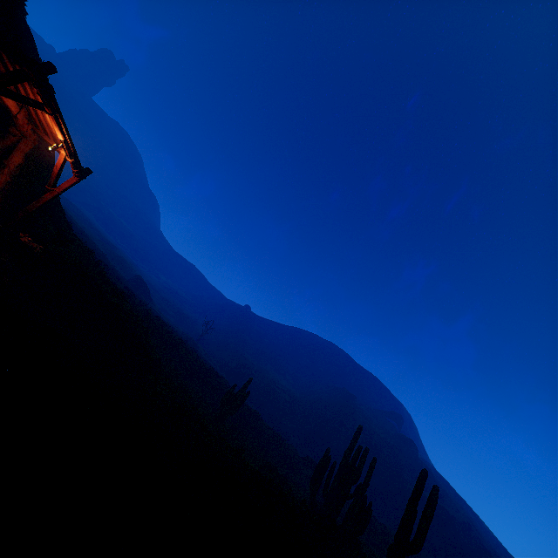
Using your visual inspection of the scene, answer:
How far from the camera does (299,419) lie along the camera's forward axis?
51.4 metres

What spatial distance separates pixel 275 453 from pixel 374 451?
1144 inches

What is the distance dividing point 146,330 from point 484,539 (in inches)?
2296

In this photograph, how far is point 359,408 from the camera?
6303cm

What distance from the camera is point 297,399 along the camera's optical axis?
5853cm

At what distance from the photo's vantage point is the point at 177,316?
2771 inches

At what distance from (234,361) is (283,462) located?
3492 cm

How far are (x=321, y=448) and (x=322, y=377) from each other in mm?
34817

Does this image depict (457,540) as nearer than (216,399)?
No

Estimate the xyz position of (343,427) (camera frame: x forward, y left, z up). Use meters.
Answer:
(51.66, -12.03, -27.52)

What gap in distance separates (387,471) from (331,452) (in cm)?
959

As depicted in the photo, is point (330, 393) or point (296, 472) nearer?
point (296, 472)

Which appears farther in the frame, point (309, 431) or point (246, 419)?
point (309, 431)

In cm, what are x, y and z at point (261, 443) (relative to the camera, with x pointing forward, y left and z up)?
(2756, 177, -1624)

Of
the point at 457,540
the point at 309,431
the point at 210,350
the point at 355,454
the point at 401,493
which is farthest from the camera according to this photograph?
the point at 210,350

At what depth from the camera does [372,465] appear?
47.3ft

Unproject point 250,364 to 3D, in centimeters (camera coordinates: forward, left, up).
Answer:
(6200, 630, -1908)

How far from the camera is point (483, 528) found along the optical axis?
52.1 metres

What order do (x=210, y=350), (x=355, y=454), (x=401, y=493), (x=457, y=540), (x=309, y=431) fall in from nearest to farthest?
(x=355, y=454) < (x=457, y=540) < (x=401, y=493) < (x=309, y=431) < (x=210, y=350)

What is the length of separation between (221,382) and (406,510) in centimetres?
2839

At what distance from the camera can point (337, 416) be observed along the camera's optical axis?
54.9 metres

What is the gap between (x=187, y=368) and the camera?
27.2 m

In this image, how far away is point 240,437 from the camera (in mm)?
24906
